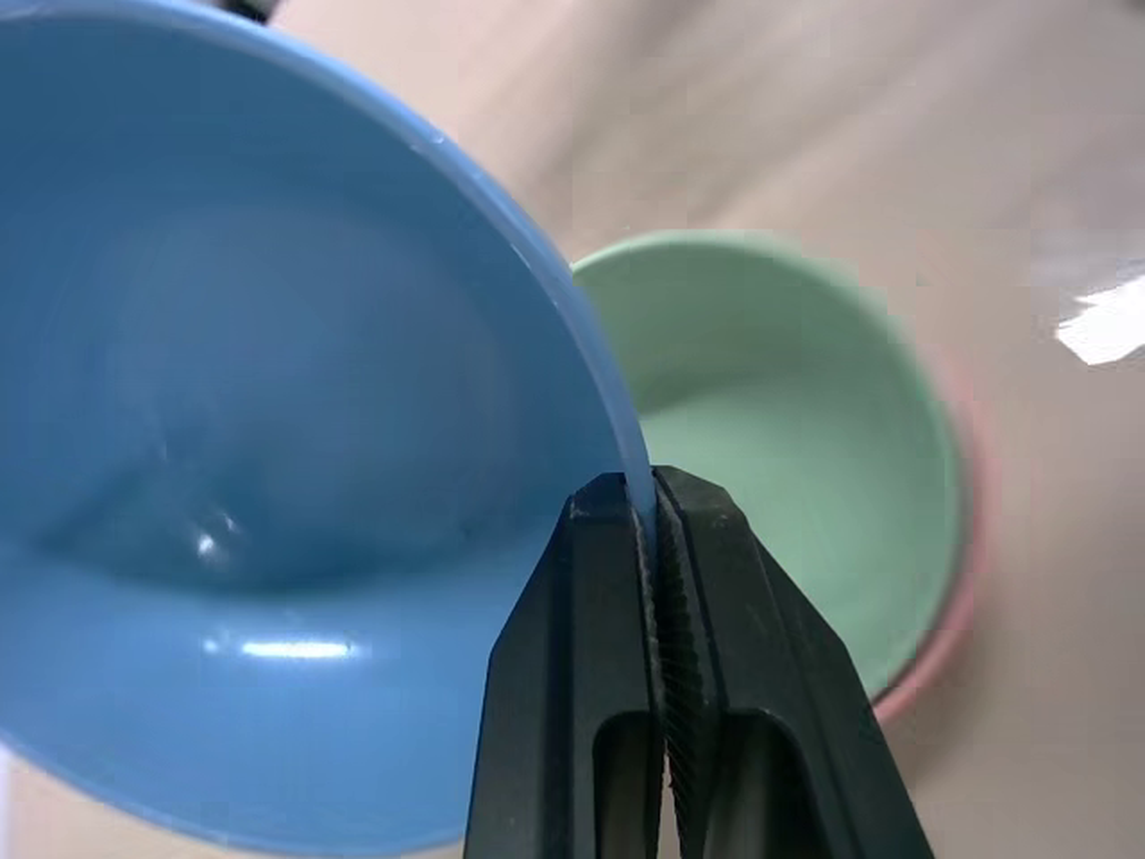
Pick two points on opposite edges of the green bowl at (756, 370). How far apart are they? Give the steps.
Actual size ≈ 12.1 cm
Edge pixels: (635, 239), (953, 584)
Size in the image = sqrt((953 - 635)^2 + (584 - 239)^2) = 469 px
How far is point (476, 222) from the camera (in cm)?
8.8
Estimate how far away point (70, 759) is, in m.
0.140
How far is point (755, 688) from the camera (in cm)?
6.1
